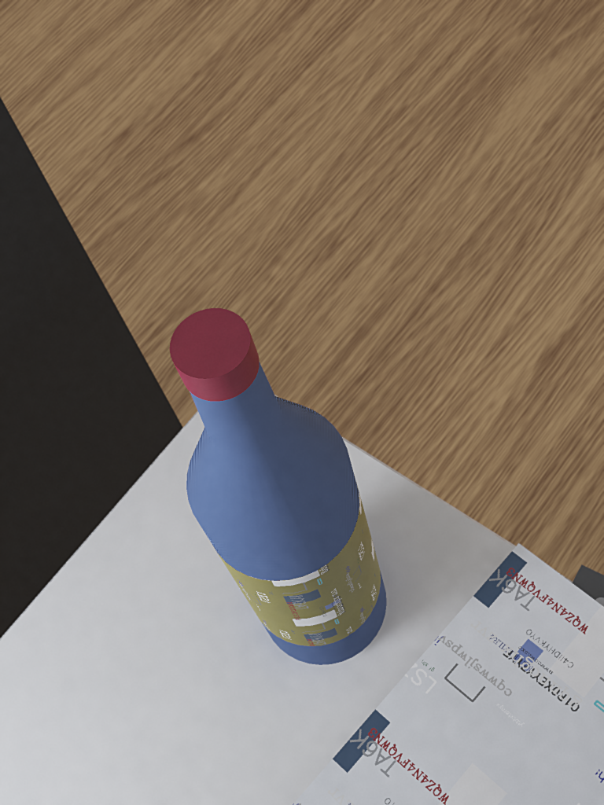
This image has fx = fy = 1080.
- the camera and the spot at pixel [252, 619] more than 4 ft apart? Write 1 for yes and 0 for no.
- 0
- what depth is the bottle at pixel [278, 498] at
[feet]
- roughly 1.5 ft
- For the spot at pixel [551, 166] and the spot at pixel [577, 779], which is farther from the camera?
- the spot at pixel [551, 166]
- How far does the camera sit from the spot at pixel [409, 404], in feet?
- roughly 5.4 ft
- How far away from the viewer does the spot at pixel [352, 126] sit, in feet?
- roughly 6.4 ft
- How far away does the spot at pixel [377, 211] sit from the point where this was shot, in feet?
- roughly 6.1 ft
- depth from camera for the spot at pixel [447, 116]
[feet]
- roughly 6.3 ft
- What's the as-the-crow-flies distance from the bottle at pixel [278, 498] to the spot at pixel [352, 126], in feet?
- roughly 5.2 ft
